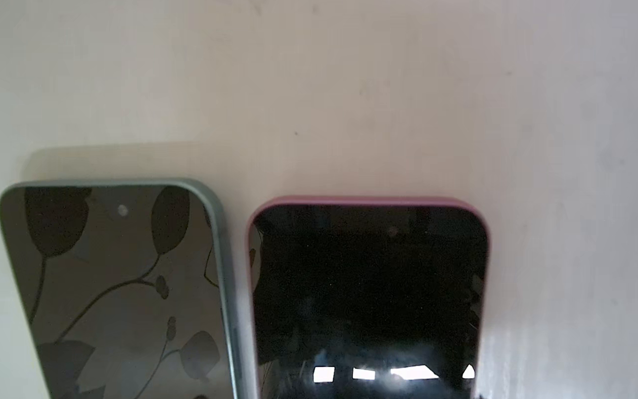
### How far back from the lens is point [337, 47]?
The distance between the lens and point [337, 47] is 9.9 cm.

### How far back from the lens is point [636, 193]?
The distance between the lens and point [636, 193] is 9.2 cm.

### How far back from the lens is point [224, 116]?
The distance between the lens and point [224, 116] is 10.6 cm.

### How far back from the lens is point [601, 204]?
The distance between the lens and point [601, 204] is 9.4 cm.

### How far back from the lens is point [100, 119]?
The distance between the lens and point [100, 119] is 11.2 cm.

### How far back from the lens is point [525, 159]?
The distance between the lens and point [525, 159] is 9.6 cm.

